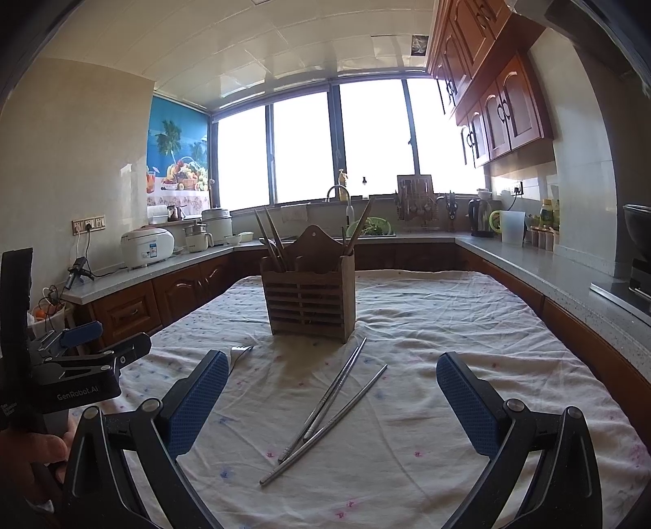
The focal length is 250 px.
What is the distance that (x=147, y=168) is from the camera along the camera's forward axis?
143.6cm

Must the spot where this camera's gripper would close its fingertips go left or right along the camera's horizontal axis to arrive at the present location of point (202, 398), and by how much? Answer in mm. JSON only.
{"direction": "left", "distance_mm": 51}

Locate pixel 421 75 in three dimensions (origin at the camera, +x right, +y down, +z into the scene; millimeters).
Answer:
(808, -1823, 1573)

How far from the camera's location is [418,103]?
171.8cm

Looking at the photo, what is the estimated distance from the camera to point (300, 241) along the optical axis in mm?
447

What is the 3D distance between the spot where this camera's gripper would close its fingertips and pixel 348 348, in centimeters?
24.9

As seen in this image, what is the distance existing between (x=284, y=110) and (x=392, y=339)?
8.030ft

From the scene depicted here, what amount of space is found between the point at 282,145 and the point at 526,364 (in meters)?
2.429

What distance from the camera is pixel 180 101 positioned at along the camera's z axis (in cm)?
159.9

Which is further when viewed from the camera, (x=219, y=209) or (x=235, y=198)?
(x=235, y=198)

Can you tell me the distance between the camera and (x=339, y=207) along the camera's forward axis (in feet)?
6.290

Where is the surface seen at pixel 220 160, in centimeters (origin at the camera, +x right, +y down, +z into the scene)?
(-117.3, -125.5, 226.5)

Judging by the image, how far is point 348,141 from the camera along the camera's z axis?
6.441 feet

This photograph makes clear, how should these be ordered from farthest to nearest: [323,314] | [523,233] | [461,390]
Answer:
[523,233], [323,314], [461,390]

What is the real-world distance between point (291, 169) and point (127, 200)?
1467mm

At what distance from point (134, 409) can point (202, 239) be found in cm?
155.6

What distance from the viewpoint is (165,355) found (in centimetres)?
34.9

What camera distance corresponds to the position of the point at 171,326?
477 mm

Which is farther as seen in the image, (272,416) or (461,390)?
(272,416)

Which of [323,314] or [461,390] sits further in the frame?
[323,314]

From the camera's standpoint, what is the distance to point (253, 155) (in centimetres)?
218.3

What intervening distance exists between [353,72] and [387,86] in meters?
0.331

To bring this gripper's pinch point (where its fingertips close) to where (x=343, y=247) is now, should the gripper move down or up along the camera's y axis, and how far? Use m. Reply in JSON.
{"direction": "up", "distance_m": 0.089}

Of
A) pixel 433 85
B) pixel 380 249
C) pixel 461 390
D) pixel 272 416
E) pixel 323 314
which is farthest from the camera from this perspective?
pixel 433 85

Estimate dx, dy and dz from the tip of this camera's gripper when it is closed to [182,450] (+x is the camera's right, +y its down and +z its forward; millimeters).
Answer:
(-51, 21, -70)

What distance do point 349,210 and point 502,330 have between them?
5.142ft

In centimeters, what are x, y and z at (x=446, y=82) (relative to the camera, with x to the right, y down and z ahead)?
(82.8, -140.4, 123.4)
